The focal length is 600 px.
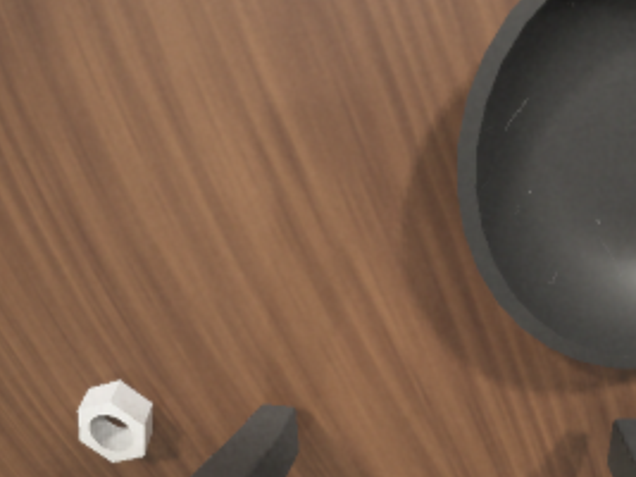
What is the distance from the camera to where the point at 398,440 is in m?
0.138

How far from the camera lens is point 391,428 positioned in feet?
0.447

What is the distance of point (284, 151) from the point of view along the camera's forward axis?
113 millimetres

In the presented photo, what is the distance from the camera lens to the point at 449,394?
0.132m

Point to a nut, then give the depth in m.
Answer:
(106, 430), 0.136 m

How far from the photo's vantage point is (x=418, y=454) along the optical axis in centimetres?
13.9

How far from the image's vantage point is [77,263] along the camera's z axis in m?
0.123
